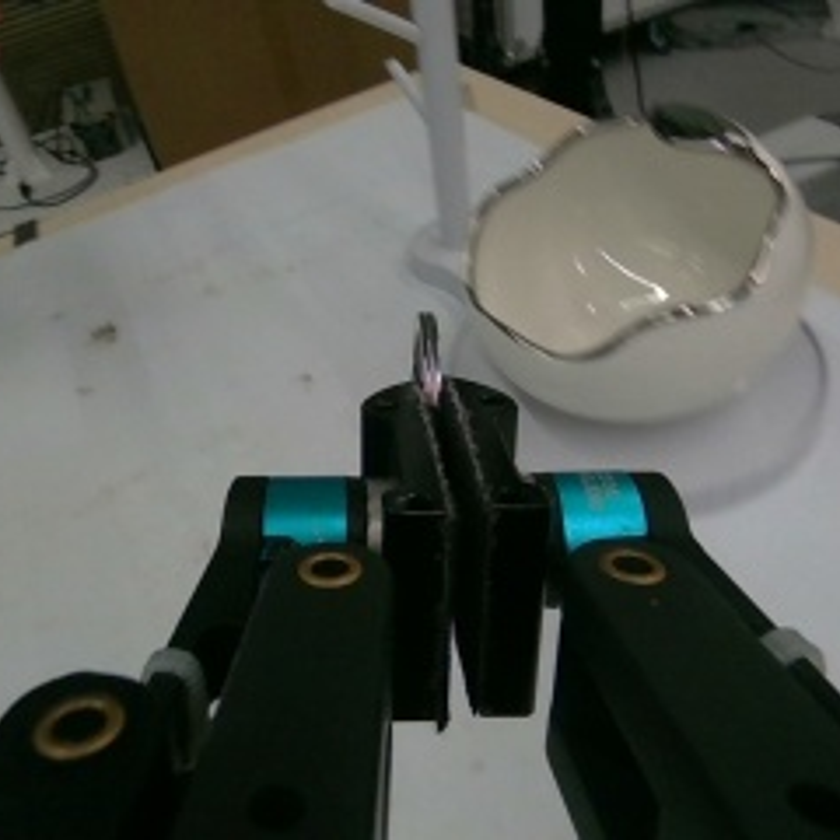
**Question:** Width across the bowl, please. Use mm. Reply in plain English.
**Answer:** The bowl has a width of 128 mm.

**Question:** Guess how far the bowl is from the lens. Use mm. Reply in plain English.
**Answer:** From the viewpoint of this photo, the bowl is 353 mm away.

